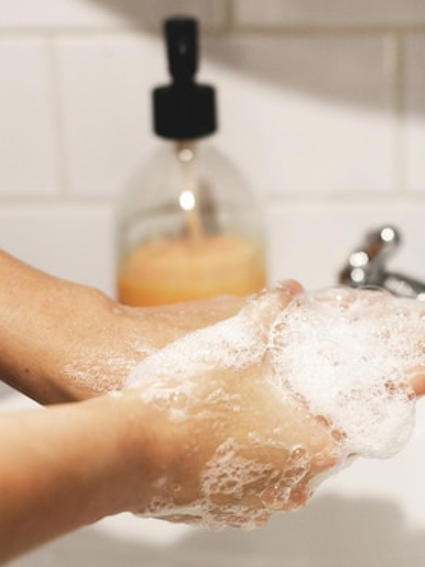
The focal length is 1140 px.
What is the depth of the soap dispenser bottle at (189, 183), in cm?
65.5
